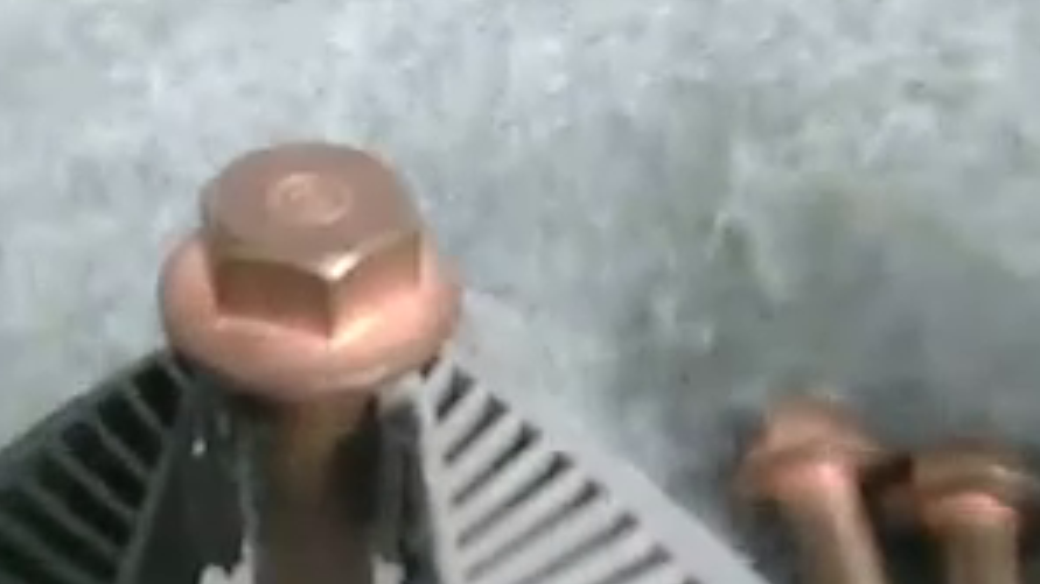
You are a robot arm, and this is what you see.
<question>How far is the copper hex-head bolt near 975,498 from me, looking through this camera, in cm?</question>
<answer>17.7 centimetres.</answer>
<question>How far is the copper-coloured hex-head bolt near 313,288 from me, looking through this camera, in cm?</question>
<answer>9.9 centimetres.</answer>
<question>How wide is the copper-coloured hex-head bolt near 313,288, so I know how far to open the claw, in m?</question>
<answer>0.019 metres.</answer>
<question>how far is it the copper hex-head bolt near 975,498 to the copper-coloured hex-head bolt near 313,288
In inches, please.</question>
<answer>4.4 inches.</answer>
